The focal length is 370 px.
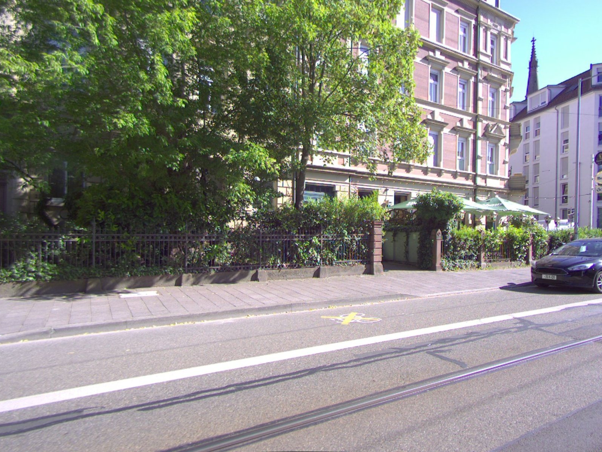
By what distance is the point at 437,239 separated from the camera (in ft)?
44.2

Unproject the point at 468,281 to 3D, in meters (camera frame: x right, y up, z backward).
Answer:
(5.16, -1.65, -11.35)

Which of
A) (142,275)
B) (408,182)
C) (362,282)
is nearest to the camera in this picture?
(142,275)

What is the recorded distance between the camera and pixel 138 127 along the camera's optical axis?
6.79 metres

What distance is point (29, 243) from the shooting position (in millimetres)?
7649

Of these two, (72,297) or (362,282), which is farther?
(362,282)

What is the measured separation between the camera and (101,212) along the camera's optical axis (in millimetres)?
8331

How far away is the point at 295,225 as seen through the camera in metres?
10.8

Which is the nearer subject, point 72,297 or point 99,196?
point 72,297

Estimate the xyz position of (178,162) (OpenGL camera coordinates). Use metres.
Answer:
(-2.87, 1.42, -8.72)

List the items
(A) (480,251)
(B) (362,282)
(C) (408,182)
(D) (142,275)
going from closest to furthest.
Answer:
(D) (142,275), (B) (362,282), (A) (480,251), (C) (408,182)

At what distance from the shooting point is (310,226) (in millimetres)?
11435

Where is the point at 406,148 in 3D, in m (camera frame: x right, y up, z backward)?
(2.84, 2.01, -9.99)

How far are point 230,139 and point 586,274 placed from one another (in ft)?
33.1

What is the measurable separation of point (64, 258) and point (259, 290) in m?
4.17

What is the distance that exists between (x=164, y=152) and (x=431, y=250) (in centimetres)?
972

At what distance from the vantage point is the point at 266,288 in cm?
860

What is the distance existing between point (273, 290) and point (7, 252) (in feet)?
17.6

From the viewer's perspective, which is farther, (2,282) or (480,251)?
(480,251)

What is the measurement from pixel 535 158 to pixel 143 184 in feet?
158

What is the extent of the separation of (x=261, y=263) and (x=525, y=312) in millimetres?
6260

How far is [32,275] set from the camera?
7.51 m

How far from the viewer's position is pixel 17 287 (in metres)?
7.42
